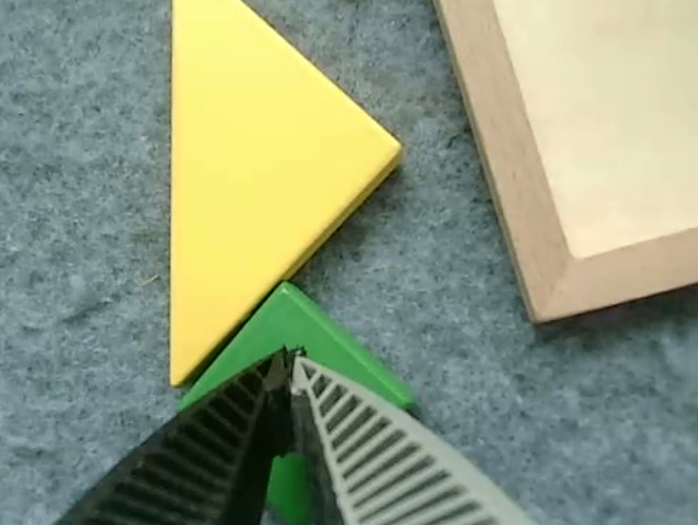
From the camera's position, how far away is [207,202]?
13.9 centimetres

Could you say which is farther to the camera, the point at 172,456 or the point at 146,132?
the point at 146,132

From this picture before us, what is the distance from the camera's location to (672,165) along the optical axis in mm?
133

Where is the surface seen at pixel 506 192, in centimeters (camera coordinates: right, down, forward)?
(3.1, -1.4, 13.0)

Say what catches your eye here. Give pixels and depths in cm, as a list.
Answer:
- yellow triangle (250, 161): 13.8 cm
- wooden tray (513, 174): 13.0 cm

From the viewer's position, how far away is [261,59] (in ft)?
0.457

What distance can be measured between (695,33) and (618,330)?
0.061 metres

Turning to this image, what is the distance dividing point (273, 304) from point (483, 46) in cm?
6.8

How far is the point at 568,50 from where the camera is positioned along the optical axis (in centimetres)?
13.8

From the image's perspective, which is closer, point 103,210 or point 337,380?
point 337,380

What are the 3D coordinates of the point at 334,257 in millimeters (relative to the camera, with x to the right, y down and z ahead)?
(-3, -1, 142)

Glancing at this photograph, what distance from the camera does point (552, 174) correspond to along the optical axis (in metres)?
0.135

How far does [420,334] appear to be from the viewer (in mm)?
138

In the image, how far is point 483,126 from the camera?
132 millimetres

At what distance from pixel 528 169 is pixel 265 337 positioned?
2.46 inches

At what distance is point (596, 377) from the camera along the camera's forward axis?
132mm

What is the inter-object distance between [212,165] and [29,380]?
0.068 meters

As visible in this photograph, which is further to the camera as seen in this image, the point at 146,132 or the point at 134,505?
the point at 146,132
